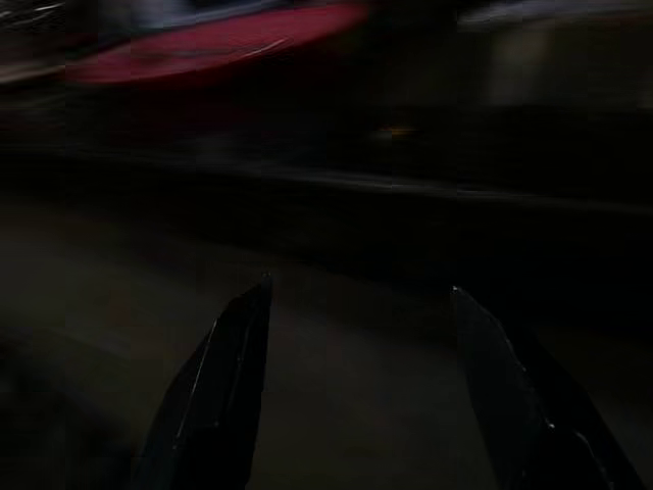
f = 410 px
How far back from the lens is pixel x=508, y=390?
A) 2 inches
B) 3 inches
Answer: B
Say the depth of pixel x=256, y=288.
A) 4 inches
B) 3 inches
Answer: A
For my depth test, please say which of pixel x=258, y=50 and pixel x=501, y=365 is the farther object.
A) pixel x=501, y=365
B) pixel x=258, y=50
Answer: B
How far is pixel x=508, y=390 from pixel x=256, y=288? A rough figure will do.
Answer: 2 inches.
